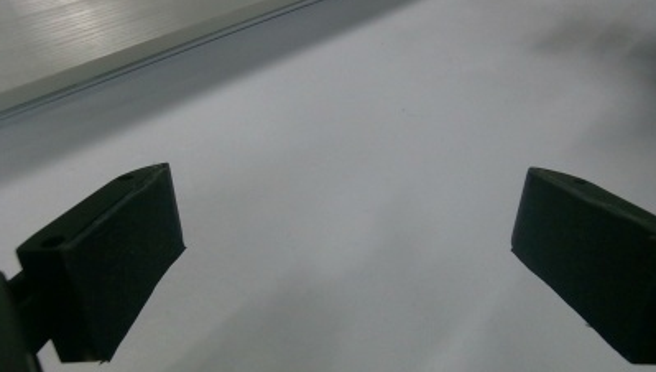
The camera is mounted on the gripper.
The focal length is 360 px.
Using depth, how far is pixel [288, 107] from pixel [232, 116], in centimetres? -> 3.2 cm.
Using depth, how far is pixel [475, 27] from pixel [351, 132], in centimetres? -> 16.1 cm.
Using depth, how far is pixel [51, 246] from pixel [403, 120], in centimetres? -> 17.9 cm.
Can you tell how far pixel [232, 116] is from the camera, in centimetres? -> 19.7 cm.
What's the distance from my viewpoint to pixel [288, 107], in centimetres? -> 20.4 cm.
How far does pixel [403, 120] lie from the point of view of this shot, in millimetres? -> 206 mm.
